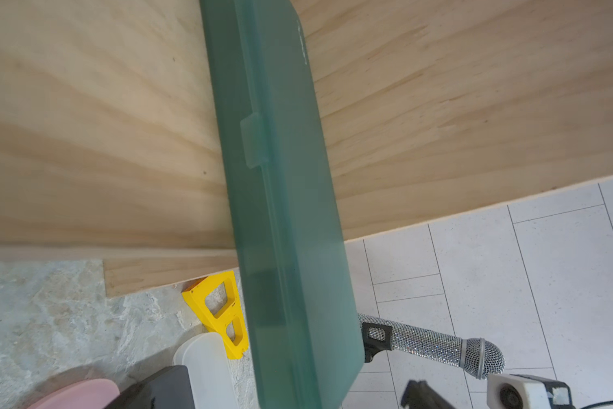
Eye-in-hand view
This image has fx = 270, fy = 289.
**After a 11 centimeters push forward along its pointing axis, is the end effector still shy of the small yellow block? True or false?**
true

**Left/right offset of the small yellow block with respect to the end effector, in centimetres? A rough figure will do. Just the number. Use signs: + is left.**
9

